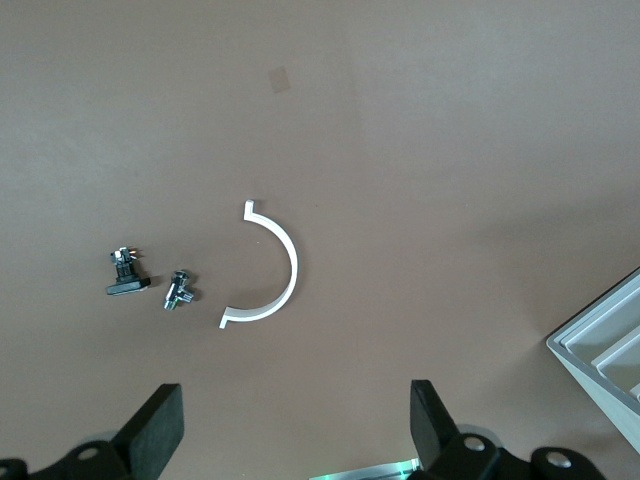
[INFO] the curved white plastic strip @ (232, 314) lateral offset from jaws: 12.6 centimetres left
[INFO] the curved white plastic strip @ (232, 314) along-axis offset from the fingertips: 41.1 centimetres
